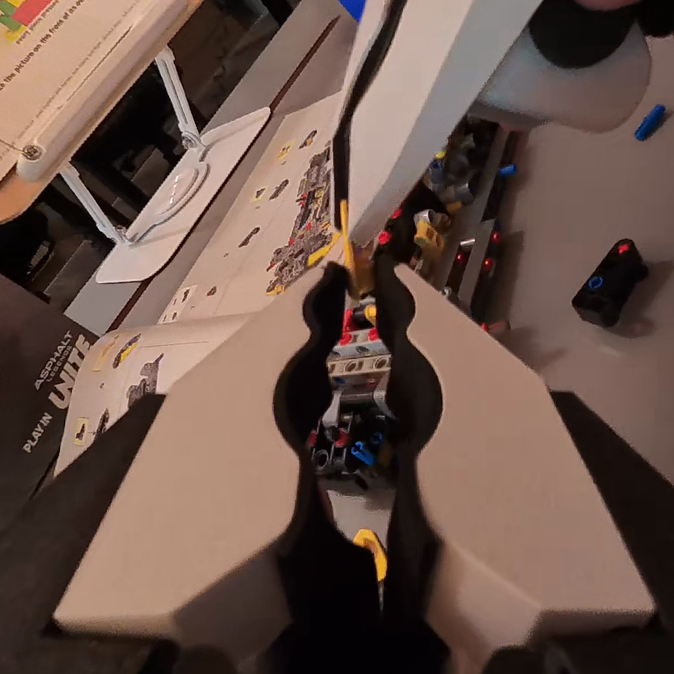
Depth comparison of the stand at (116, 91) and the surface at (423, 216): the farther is the stand at (116, 91).
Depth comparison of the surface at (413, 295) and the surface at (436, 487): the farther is the surface at (413, 295).
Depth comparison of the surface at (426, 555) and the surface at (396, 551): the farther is the surface at (396, 551).
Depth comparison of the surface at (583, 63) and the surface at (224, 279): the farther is the surface at (224, 279).
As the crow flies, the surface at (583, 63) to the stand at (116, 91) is 46.8 centimeters.
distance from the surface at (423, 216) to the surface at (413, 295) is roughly 15.6 centimeters
